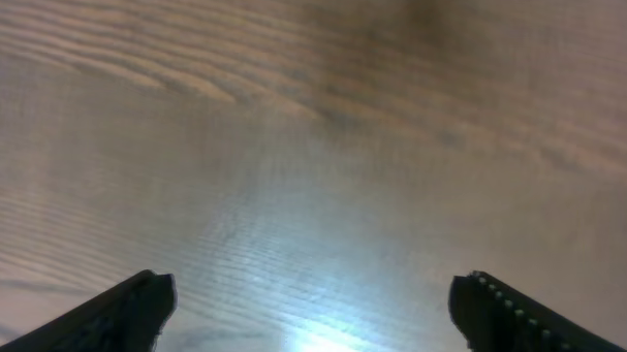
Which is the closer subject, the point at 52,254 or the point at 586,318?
the point at 586,318

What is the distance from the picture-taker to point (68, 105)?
0.277m

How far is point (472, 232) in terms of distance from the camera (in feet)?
0.852

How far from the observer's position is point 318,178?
0.873ft

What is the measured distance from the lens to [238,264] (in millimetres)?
274

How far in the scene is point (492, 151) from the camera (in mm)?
255

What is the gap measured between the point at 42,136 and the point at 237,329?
23.0cm

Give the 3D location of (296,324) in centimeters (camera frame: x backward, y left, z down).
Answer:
(-27.4, 1.3, 12.1)

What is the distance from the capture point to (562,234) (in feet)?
0.836

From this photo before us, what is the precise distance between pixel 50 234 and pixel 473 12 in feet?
1.275

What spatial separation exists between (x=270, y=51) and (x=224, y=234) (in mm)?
152

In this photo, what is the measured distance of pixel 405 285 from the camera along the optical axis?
0.871 ft

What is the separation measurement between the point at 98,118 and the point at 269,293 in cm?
20.2

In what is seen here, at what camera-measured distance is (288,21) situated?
261 mm

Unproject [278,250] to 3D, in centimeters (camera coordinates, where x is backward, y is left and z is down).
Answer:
(-27.1, 2.8, 6.0)

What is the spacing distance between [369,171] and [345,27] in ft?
0.373

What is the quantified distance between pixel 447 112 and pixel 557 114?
0.082m

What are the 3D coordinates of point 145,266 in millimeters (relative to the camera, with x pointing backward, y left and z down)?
(-280, 141, 76)

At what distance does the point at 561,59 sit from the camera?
24.8 centimetres

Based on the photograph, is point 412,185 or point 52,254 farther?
point 52,254
